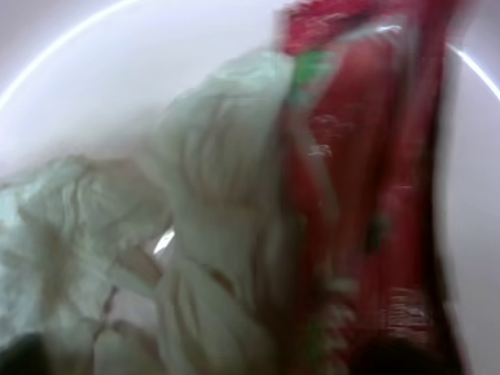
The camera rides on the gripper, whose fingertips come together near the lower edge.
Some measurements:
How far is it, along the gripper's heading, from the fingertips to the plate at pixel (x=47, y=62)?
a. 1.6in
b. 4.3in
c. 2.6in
a.
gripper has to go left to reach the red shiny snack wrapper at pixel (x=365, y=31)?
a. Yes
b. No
b.
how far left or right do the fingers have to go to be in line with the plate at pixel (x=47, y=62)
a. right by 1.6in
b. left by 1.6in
b.
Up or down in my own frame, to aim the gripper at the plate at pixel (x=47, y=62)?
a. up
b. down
a.
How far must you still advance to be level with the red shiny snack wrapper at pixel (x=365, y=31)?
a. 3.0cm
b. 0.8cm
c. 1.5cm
a.
